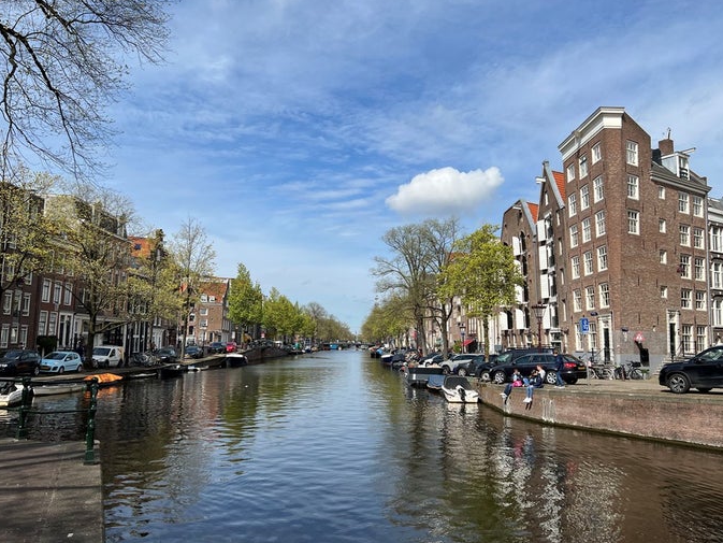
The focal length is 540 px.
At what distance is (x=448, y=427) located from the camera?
882 inches

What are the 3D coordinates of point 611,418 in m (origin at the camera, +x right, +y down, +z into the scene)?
(9.48, 5.57, 20.32)

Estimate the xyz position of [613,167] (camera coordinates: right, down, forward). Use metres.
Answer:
(19.72, -8.12, 42.08)

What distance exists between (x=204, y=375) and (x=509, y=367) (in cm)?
3060

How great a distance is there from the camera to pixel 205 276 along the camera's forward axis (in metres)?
61.6

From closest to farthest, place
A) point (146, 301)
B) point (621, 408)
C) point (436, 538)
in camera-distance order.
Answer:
point (436, 538), point (621, 408), point (146, 301)

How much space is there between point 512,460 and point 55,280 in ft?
168

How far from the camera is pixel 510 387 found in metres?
25.9

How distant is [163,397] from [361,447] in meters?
17.7

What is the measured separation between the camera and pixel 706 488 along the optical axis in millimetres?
13038

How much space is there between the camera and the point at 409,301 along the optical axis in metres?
65.4

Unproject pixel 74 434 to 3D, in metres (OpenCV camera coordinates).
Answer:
(-9.72, 5.54, 18.34)

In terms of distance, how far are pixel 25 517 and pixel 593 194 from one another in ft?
148

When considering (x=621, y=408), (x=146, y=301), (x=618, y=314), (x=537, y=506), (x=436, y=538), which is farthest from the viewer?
(x=146, y=301)

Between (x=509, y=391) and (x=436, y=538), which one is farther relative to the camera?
(x=509, y=391)

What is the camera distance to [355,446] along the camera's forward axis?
59.0 ft

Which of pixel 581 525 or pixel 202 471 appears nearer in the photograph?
pixel 581 525

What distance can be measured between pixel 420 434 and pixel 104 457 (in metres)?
10.8

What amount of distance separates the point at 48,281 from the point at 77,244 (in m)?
14.2

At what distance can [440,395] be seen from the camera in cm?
3680

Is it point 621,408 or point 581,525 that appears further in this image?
point 621,408

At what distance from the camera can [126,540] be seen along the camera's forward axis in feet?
30.1

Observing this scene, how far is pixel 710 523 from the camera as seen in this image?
1054 centimetres
